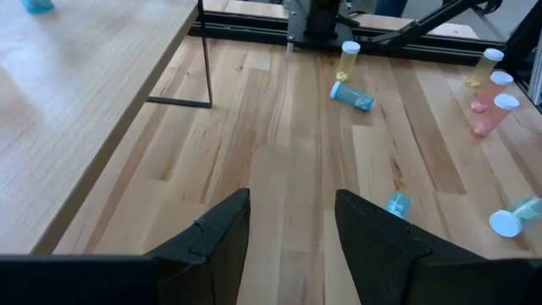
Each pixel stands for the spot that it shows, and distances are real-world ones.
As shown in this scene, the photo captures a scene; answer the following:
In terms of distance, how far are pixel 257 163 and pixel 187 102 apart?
0.499 ft

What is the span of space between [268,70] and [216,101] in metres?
0.115

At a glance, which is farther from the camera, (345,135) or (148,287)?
(345,135)

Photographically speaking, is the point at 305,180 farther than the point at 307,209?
Yes

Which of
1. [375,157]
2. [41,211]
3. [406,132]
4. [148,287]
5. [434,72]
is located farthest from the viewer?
[434,72]

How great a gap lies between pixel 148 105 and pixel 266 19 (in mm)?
298

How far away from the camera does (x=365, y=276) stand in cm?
8.1

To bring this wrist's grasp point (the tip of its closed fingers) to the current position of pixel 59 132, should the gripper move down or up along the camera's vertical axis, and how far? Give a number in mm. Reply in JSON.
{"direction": "up", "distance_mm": 32}

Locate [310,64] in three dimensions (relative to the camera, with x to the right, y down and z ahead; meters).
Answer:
(0.066, -0.160, 0.488)

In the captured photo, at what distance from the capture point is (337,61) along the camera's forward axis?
501 millimetres

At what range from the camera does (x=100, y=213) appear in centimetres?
28.5

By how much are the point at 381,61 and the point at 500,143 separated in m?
0.235

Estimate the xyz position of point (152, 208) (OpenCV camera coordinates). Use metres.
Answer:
(-0.129, 0.058, 0.292)

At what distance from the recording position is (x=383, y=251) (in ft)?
0.235

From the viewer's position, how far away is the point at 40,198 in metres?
0.135

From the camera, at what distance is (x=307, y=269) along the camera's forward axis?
26.3 centimetres

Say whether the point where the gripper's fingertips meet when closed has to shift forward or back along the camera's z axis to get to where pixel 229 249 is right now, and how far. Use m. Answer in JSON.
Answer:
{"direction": "back", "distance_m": 0.039}

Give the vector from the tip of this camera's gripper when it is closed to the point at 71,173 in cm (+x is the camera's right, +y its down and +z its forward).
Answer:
(-11.8, -0.9, 3.6)

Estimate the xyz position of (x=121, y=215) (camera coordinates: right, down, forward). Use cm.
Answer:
(-15.8, 6.3, 28.5)

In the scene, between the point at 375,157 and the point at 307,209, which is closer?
the point at 307,209

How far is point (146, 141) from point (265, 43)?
30.1 cm

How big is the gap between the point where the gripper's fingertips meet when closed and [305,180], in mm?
221

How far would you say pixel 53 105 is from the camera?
0.177m

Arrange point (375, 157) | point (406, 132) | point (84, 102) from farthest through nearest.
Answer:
point (406, 132) > point (375, 157) > point (84, 102)

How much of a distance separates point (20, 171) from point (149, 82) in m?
0.097

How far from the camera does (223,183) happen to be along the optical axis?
0.319 meters

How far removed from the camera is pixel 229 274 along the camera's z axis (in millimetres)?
72
